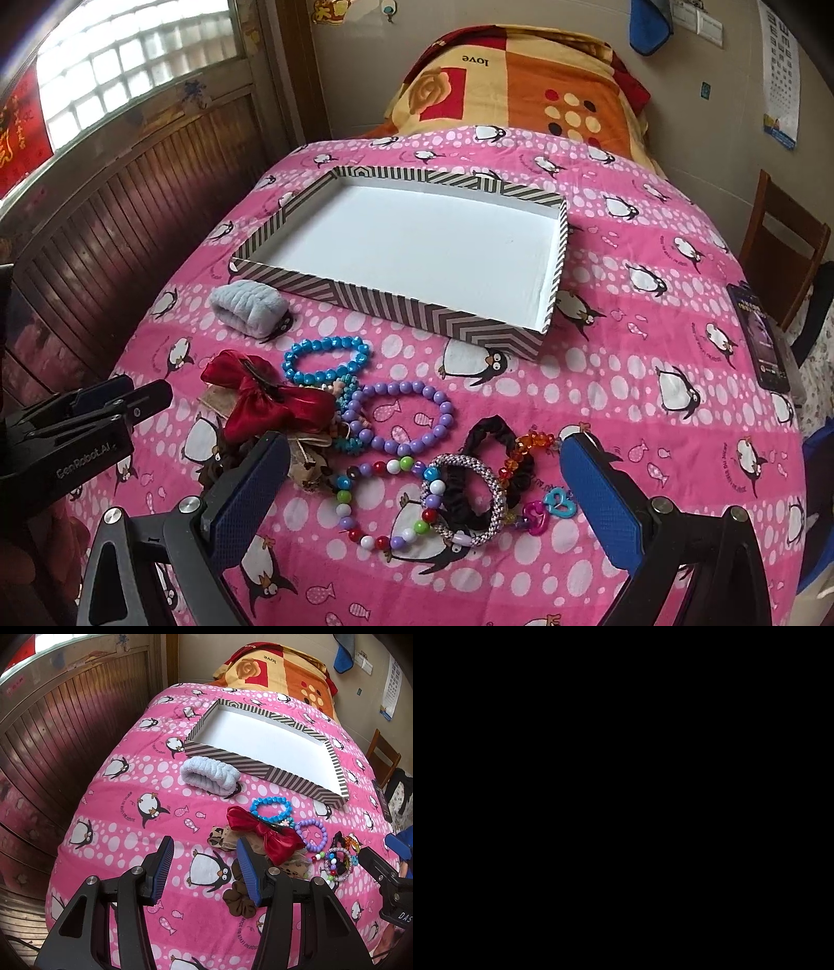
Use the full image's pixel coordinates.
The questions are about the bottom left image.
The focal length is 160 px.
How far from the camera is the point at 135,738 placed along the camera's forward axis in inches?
11.46

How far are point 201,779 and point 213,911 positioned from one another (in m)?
0.177

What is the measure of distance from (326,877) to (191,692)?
0.577 meters

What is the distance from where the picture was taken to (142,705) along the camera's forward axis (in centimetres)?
53.6

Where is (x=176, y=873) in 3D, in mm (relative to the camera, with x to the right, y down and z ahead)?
(-32, 83, 175)

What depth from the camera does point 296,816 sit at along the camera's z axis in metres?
0.226

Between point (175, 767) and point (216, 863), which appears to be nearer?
point (216, 863)

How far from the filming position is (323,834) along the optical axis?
0.208 m

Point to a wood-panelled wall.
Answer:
(64,737)

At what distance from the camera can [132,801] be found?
0.728 ft

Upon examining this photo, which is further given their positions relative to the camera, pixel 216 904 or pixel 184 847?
pixel 184 847

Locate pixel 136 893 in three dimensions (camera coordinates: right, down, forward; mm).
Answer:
(-32, 42, 62)

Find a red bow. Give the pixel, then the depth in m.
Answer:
[266, 835], 0.163 m

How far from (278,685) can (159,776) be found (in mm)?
562

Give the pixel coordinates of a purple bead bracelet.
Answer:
(312,835)

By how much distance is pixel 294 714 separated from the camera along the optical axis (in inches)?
15.49

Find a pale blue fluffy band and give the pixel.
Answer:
(209, 776)

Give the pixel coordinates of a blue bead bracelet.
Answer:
(271, 808)

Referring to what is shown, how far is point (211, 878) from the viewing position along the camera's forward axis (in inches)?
6.87

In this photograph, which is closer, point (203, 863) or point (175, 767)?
point (203, 863)

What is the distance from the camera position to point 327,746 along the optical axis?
31.1 centimetres

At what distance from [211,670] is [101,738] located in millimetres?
630

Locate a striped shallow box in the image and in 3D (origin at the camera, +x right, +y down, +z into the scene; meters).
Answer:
[227,755], at (0.037, -0.077, 0.244)
